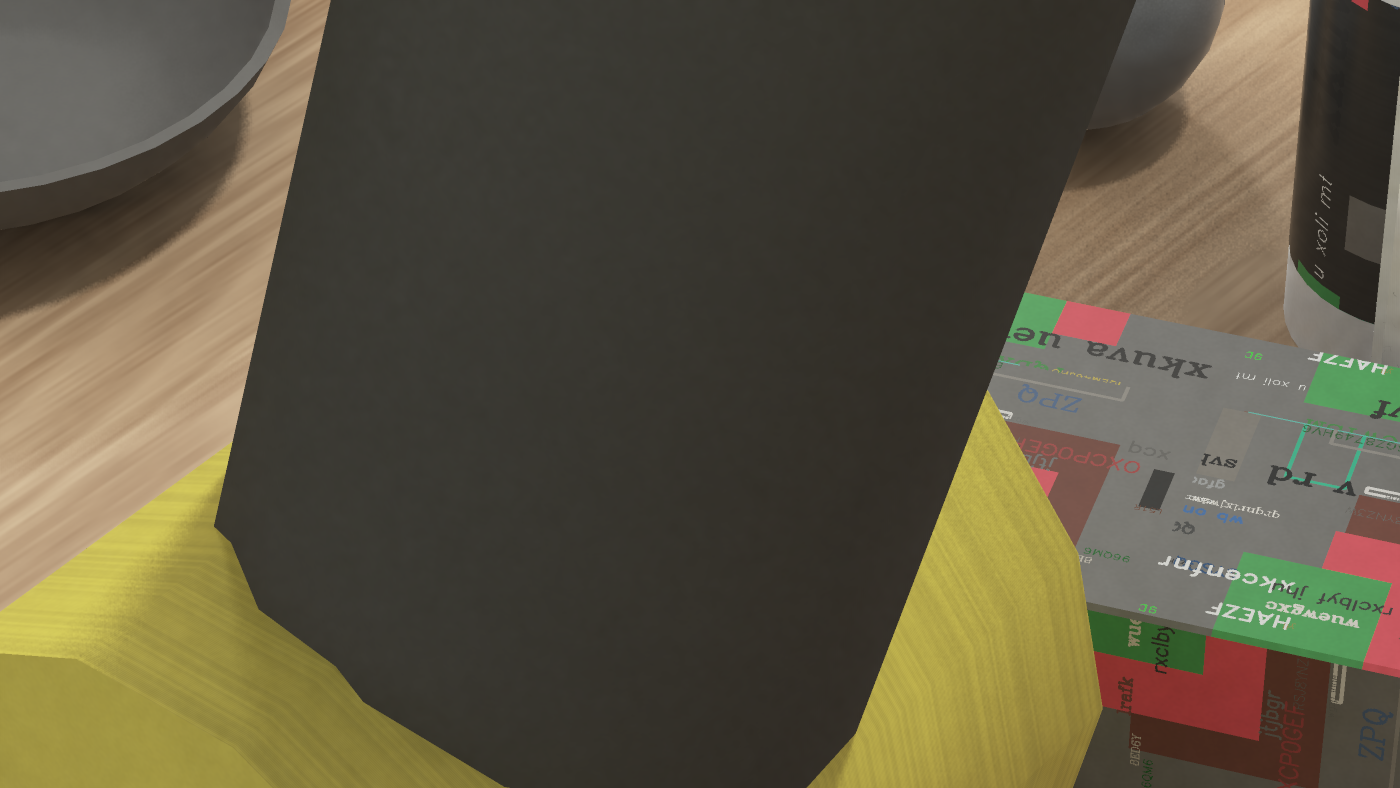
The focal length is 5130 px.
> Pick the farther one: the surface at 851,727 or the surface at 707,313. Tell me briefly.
Probably the surface at 851,727.
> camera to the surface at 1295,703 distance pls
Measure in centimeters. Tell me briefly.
Looks like 76.2 centimetres.
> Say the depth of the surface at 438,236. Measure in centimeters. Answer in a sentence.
It's roughly 54.3 centimetres from the lens.
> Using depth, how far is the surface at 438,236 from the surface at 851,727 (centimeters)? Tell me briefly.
Estimated: 11.0 centimetres.
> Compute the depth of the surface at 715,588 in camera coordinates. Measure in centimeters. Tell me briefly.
Maybe 57.0 centimetres.
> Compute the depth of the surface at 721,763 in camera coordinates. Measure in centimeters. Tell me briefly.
Roughly 59.9 centimetres.
